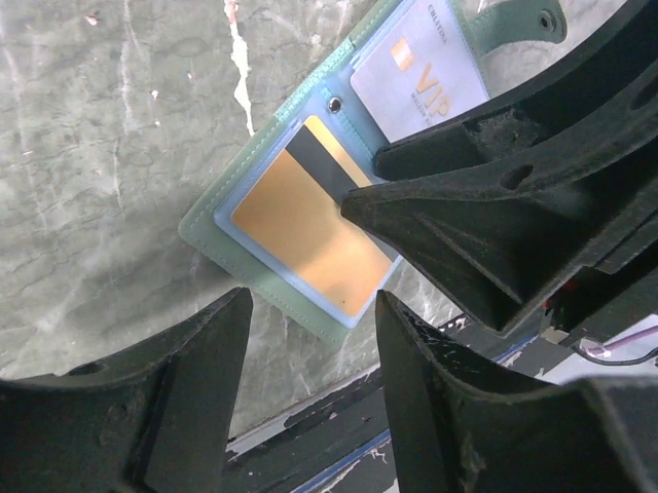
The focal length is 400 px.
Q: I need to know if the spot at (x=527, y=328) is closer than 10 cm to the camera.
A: No.
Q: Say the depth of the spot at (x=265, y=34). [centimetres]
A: 14.6
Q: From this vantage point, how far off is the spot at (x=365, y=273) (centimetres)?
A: 20.1
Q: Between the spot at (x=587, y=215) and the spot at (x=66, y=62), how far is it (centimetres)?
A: 15.1
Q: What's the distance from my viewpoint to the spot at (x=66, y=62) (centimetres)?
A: 11.8
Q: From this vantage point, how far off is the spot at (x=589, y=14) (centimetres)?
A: 24.9
